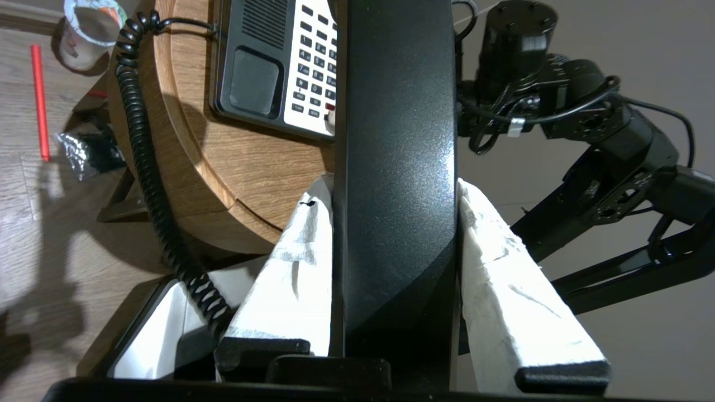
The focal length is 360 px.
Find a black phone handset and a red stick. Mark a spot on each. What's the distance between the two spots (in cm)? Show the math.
Black phone handset: at (395, 111), depth ≈ 9.7 cm
Red stick: at (38, 100), depth ≈ 71.2 cm
Gap in the image plane ≈ 69.5 cm
Depth gap = 71.2 - 9.7 = 61.5 cm
Distance = √(gap in the image plane² + depth gap²) = √(69.5² + 61.5²) = 92.8 cm
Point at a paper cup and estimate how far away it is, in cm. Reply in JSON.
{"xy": [84, 30], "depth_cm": 65.7}
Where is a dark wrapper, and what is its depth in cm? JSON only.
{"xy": [84, 153], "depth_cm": 76.0}
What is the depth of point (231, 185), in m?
0.351
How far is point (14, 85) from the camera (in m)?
0.693
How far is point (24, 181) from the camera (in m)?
0.691
